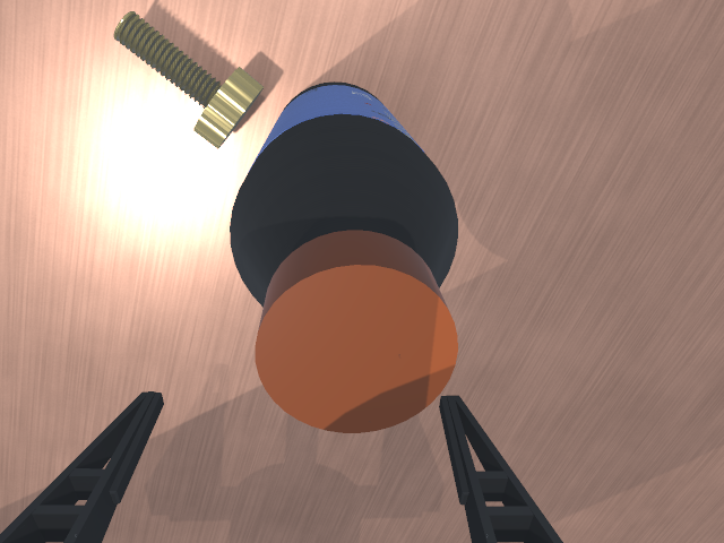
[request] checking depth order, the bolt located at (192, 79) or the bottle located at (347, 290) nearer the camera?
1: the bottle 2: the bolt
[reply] 1
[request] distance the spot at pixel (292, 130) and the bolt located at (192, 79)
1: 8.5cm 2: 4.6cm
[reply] 1
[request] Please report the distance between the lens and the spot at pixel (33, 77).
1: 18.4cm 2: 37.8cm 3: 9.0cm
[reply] 1
